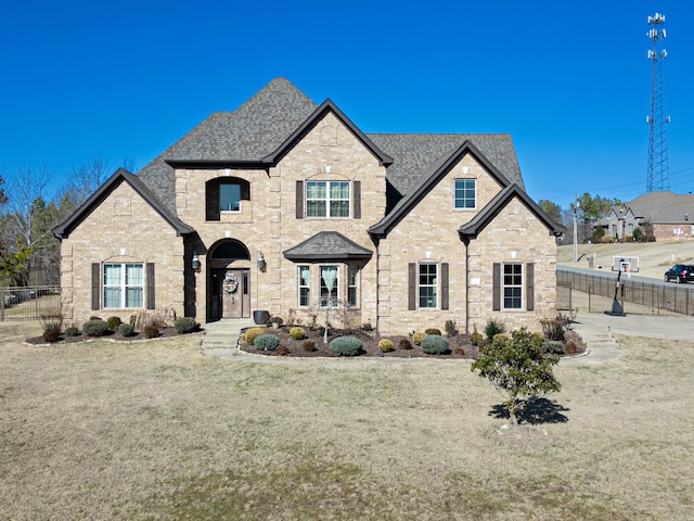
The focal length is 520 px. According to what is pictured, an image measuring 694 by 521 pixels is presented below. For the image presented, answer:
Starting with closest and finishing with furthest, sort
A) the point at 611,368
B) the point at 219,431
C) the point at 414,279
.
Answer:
the point at 219,431, the point at 611,368, the point at 414,279

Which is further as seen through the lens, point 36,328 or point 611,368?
point 36,328

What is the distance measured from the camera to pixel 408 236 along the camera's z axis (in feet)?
71.8

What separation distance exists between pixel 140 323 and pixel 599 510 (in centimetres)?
2031

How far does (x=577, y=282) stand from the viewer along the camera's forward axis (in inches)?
1843

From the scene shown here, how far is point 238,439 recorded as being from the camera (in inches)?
428

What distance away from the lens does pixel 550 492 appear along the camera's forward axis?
8.53 meters

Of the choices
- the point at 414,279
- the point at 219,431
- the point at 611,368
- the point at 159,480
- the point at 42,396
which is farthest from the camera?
the point at 414,279

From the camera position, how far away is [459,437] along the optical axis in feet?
36.0

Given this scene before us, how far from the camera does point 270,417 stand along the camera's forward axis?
40.4 ft

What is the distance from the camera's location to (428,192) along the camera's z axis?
72.5 ft

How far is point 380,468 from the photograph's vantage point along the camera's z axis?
9453 millimetres

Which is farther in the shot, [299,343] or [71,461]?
[299,343]

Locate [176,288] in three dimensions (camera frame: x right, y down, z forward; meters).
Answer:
(-7.87, 1.27, 23.75)

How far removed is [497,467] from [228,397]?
7407 millimetres

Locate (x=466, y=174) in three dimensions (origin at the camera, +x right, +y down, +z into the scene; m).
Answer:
(5.25, -3.77, 22.56)

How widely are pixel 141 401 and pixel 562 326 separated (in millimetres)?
16106

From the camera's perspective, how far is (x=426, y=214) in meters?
22.0

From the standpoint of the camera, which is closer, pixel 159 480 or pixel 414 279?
pixel 159 480

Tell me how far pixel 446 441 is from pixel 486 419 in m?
1.83

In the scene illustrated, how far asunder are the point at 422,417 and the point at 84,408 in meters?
8.41

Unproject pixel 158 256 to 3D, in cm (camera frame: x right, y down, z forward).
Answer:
(-866, -17, 2372)

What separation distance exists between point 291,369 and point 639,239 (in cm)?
7473
